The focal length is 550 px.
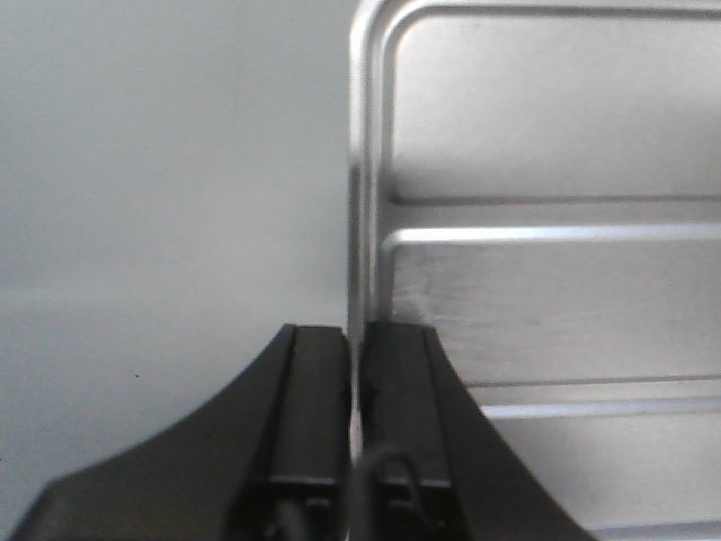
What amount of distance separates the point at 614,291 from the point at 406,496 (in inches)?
3.27

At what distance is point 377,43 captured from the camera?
0.107 m

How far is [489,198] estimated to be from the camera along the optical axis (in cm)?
12.1

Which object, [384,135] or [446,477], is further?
[384,135]

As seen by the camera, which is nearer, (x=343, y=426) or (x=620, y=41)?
(x=343, y=426)

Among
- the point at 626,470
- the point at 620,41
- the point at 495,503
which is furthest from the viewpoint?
the point at 626,470

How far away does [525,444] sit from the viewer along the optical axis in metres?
0.137

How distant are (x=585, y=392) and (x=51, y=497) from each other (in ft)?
0.389

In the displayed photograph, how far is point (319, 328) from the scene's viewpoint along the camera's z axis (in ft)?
0.374

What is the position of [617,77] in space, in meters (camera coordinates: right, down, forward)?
(0.054, -0.034, 0.113)

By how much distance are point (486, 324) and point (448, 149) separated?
0.041 meters

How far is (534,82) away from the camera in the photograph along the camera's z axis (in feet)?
0.371

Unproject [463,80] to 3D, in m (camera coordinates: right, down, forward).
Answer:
(0.023, -0.033, 0.112)

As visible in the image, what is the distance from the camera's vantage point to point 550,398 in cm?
13.6

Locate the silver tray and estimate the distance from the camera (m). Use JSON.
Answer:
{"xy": [541, 306], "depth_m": 0.127}

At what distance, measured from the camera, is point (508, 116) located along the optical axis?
0.115 metres

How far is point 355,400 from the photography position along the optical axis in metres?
0.099

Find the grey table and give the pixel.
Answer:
[170, 169]

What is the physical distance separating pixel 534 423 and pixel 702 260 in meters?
0.053
